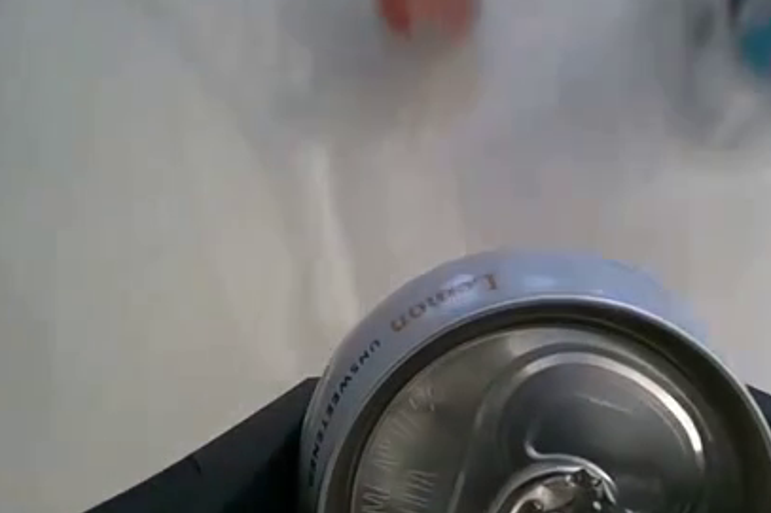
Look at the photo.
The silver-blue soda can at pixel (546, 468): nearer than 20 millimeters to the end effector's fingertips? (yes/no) No
